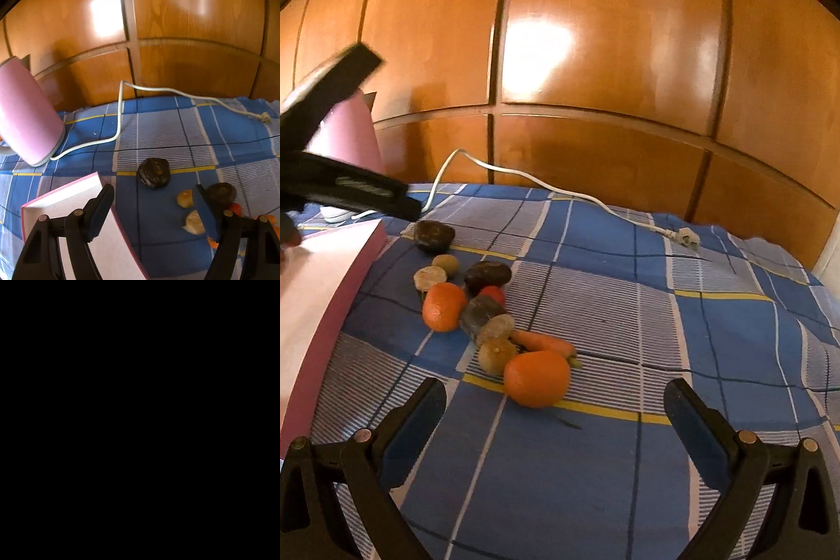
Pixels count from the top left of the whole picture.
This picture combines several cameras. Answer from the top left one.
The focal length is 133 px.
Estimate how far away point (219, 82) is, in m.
0.312
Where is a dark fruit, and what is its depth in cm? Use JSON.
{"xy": [154, 173], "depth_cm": 17.8}
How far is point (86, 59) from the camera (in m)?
0.241
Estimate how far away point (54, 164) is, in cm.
22.0
